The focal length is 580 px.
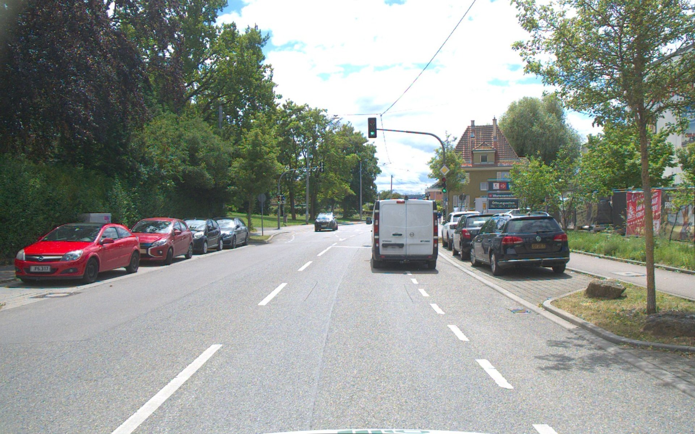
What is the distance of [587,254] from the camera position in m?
19.0

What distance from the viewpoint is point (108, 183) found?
25.7 m

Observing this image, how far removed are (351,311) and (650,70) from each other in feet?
18.7

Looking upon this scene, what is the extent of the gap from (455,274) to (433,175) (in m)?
19.4

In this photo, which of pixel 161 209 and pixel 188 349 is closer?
pixel 188 349

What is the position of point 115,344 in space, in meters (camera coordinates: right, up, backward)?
(-2.80, -1.47, -6.87)

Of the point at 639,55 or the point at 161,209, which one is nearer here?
the point at 639,55

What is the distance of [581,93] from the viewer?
8.65 metres

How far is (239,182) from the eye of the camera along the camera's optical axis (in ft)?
113

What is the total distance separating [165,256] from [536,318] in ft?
45.5

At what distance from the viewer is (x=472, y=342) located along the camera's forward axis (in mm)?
7159

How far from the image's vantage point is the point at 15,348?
22.0 feet

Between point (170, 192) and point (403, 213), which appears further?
point (170, 192)

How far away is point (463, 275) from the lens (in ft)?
50.2

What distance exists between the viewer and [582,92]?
331 inches

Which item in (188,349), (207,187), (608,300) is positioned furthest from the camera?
(207,187)

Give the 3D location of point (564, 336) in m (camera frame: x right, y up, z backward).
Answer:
(2.73, -1.53, -7.58)

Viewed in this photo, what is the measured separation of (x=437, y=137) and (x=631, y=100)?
23157mm

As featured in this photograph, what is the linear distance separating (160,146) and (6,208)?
11694 mm

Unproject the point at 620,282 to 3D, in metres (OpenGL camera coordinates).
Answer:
(5.40, -1.33, -11.78)

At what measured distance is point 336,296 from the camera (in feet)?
36.1

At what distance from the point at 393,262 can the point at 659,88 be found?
870cm

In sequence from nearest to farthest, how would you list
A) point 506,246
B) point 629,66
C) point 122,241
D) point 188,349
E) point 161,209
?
point 188,349 → point 629,66 → point 506,246 → point 122,241 → point 161,209
